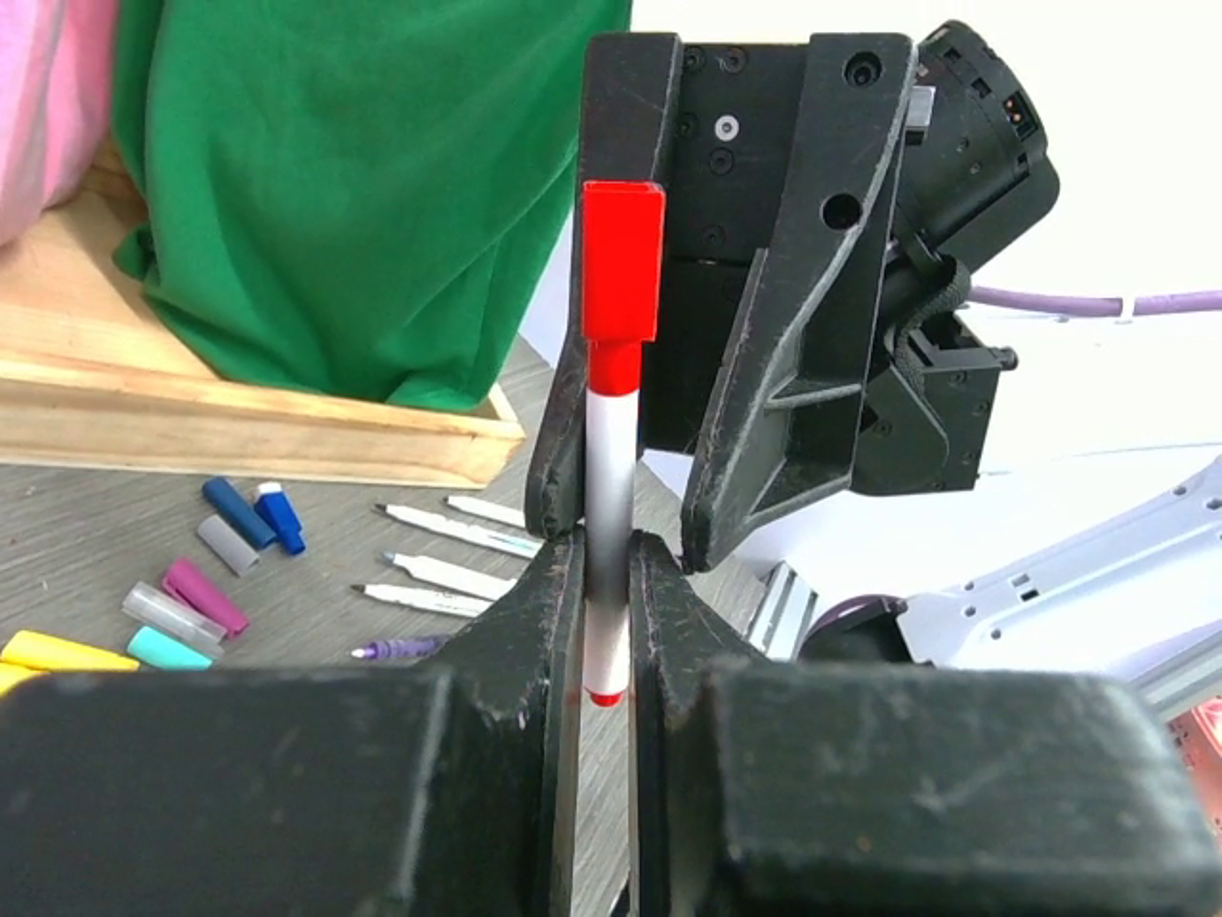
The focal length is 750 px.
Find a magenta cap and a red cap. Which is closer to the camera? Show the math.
Magenta cap: at (184, 581), depth: about 31.8 cm
Red cap: at (621, 211), depth: about 11.1 cm
Depths: 11.1 < 31.8
Answer: red cap
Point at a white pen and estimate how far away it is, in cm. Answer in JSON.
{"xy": [413, 514], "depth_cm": 44.9}
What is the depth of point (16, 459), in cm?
31.5
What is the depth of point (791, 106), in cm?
17.2
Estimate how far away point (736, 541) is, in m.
0.139
